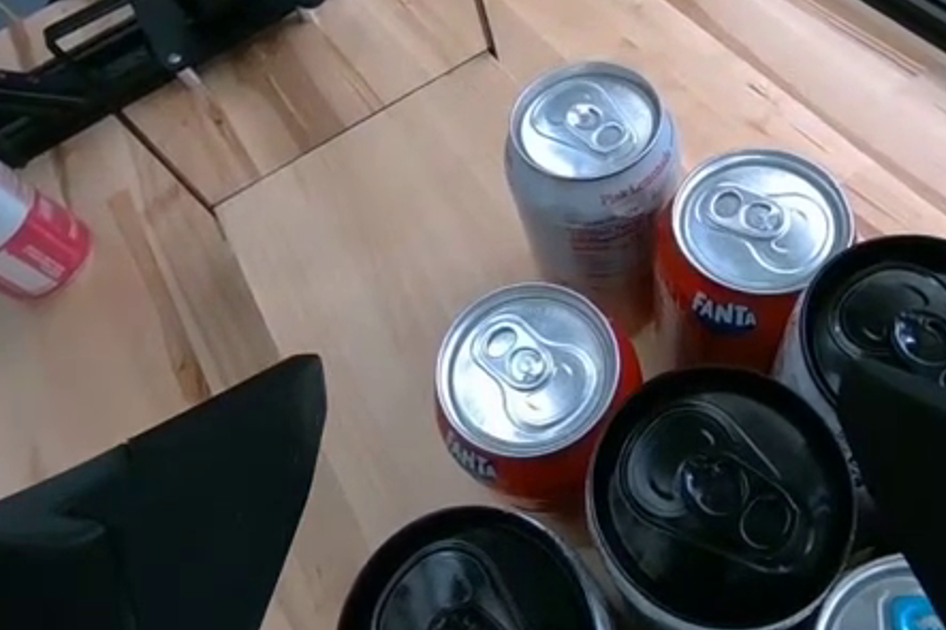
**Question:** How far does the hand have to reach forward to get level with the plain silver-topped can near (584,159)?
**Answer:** 0.143 meters in the pointing direction.

